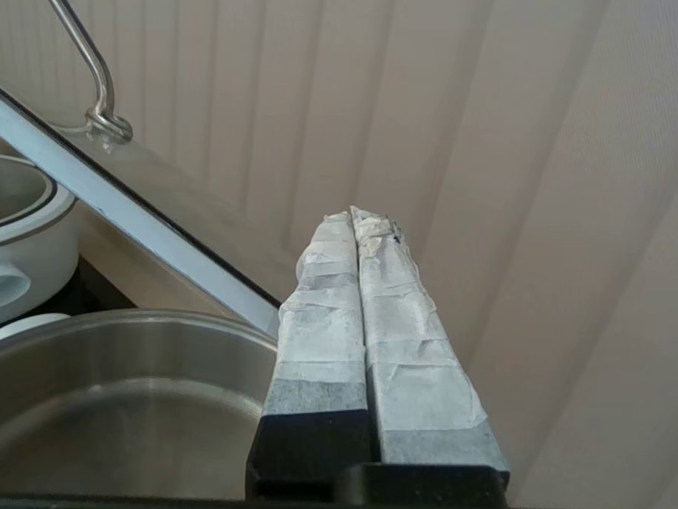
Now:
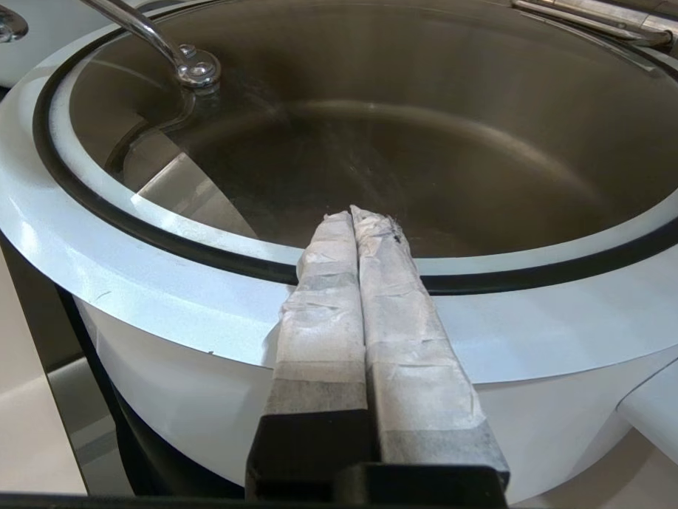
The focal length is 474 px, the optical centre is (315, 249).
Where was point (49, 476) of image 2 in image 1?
out of view
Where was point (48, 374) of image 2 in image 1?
out of view
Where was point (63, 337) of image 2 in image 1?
out of view
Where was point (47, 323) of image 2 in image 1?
out of view
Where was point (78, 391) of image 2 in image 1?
out of view
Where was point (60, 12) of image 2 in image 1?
out of view
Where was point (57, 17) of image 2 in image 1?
out of view
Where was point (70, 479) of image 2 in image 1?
out of view
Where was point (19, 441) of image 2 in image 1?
out of view
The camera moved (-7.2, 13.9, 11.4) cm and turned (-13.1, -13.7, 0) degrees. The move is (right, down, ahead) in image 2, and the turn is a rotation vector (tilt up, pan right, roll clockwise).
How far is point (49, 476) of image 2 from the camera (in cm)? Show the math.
In image 1: out of view, so can't triangulate
Estimated depth ≈ 19.2 cm
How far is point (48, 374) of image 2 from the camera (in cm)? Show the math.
In image 1: out of view, so can't triangulate
Estimated depth ≈ 22.9 cm
